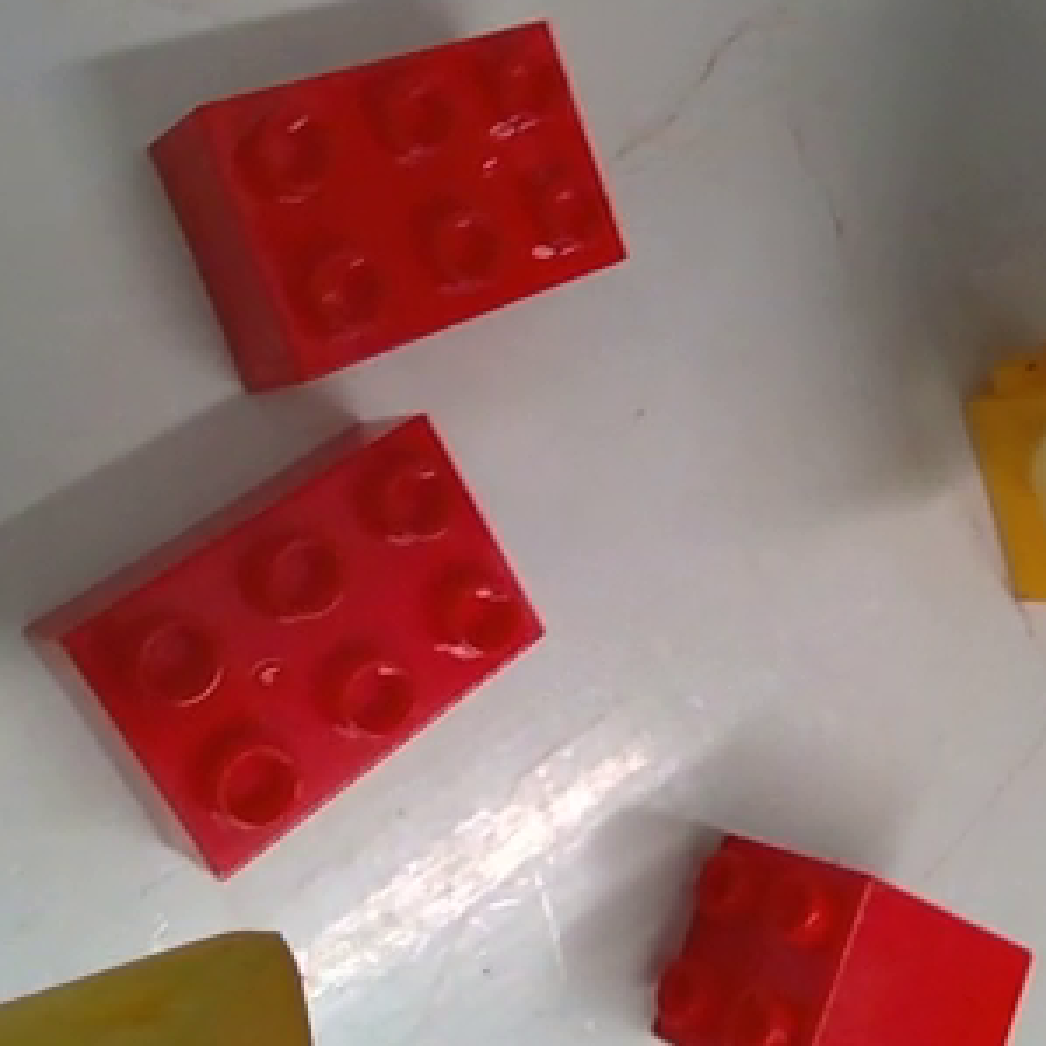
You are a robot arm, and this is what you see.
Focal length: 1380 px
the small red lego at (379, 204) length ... 50 mm
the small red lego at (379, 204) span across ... 30 mm
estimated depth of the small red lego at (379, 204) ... 158 mm
